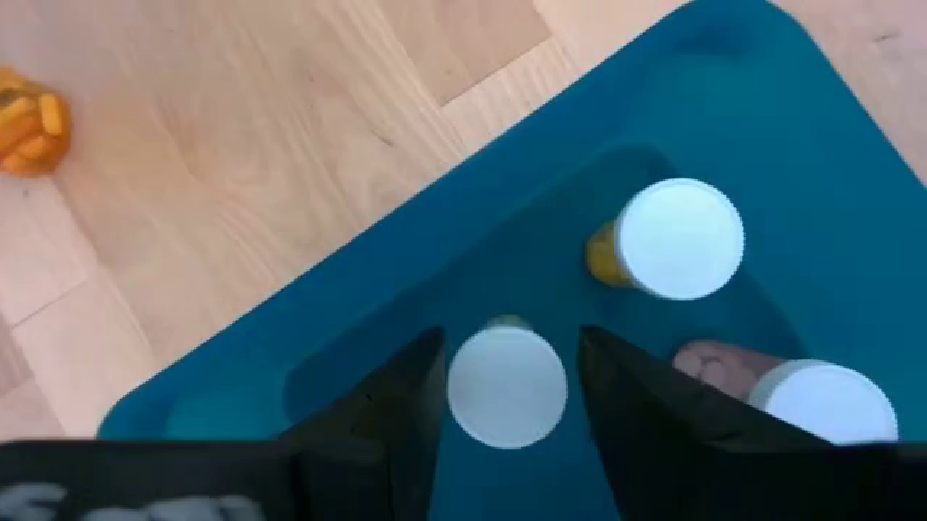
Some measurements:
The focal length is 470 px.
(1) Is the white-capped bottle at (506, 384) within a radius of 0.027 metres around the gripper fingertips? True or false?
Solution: true
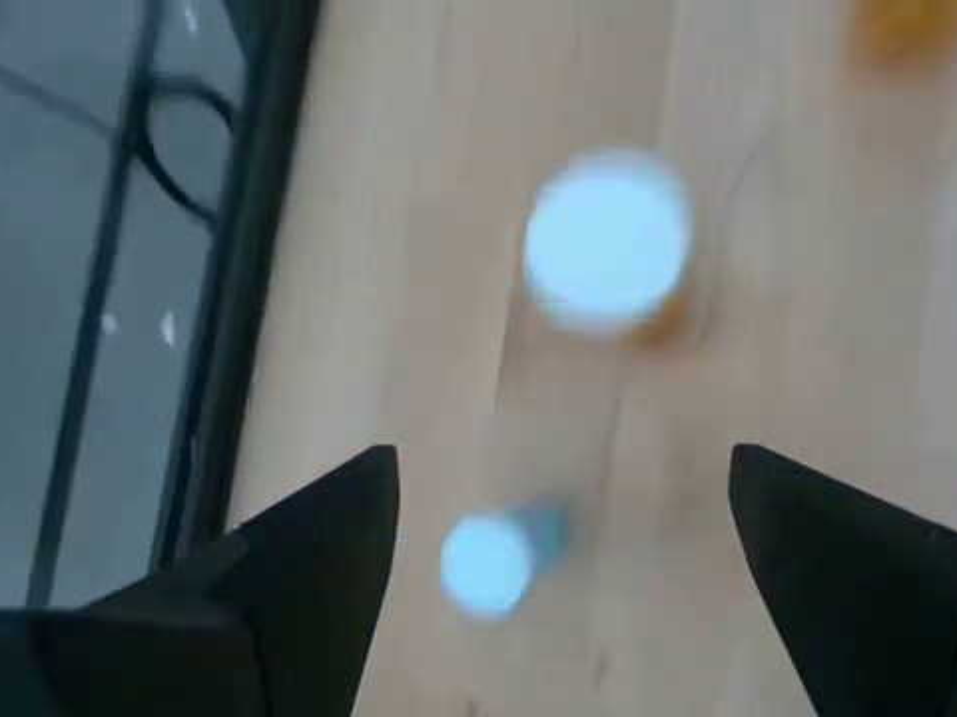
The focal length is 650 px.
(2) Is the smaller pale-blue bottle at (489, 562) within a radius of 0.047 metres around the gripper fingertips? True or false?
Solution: false
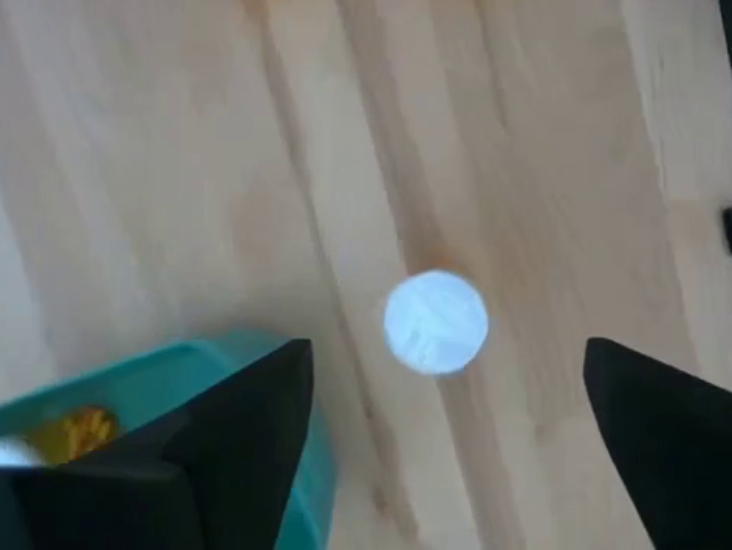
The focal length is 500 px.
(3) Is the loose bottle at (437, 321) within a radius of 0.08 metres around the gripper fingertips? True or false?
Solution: false
